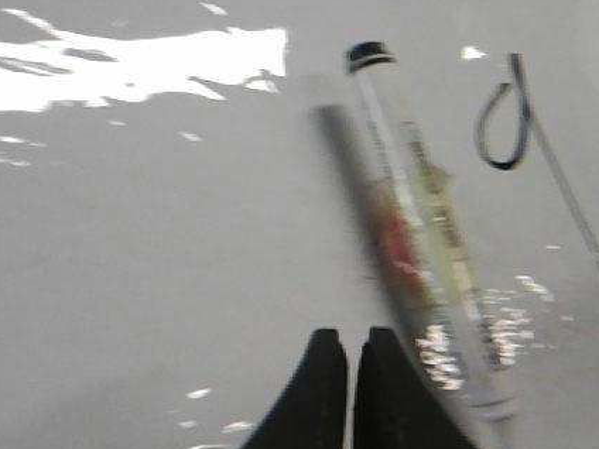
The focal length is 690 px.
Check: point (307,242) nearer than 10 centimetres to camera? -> no
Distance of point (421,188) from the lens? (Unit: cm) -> Looks like 20.2 centimetres.
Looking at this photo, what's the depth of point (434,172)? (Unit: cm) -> It's roughly 20.5 centimetres from the lens.
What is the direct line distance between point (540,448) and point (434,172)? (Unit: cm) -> Around 10.0 centimetres, point to point.
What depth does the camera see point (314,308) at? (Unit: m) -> Depth: 0.208 metres.
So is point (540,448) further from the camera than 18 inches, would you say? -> no
